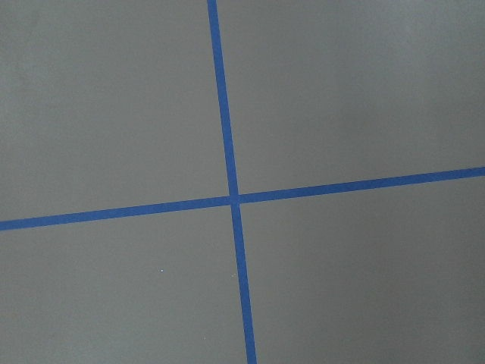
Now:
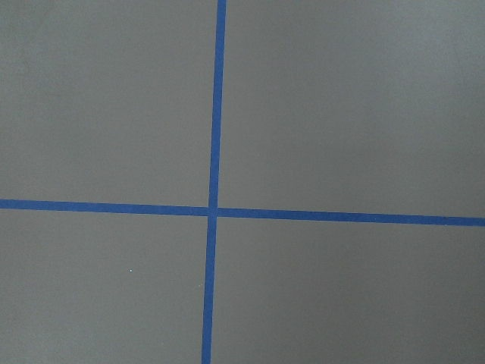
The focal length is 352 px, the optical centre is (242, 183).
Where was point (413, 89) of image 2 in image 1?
[418, 45]
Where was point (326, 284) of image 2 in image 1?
[360, 255]
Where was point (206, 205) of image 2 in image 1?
[227, 194]
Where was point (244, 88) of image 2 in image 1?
[247, 69]
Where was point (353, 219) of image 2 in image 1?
[377, 185]
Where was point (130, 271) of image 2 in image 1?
[162, 271]
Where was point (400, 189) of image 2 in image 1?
[420, 148]
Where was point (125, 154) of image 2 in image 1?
[137, 155]
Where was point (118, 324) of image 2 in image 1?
[158, 326]
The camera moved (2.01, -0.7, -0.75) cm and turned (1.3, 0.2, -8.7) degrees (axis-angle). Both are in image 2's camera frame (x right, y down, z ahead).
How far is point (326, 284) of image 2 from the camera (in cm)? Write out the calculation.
Match in image 1: (360, 255)
Lens distortion: small
Without the rotation = (360, 255) rotated by (-1.3, -0.2, 8.7) degrees = (346, 280)
Parallax in x = 346 - 326 = 20 px
Pixels from centre = 346 - 242 = 104 px
Depth = (focal length * move right - pixels from centre * move ahead) / parallax = (352 * 2.01 - 104 * (-0.75)) / 20 = (707.52 - (-78)) / 20 = 785.52 / 20 = 39.3 cm
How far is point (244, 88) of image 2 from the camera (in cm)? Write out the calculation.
Match in image 1: (247, 69)
Lens distortion: small
Without the rotation = (247, 69) rotated by (-1.3, -0.2, 8.7) degrees = (262, 80)
Parallax in x = 262 - 244 = 18 px
Pixels from centre = 262 - 242 = 20 px
Depth = (focal length * move right - pixels from centre * move ahead) / parallax = (352 * 2.01 - 20 * (-0.75)) / 18 = (707.52 - (-15)) / 18 = 722.52 / 18 = 40.1 cm
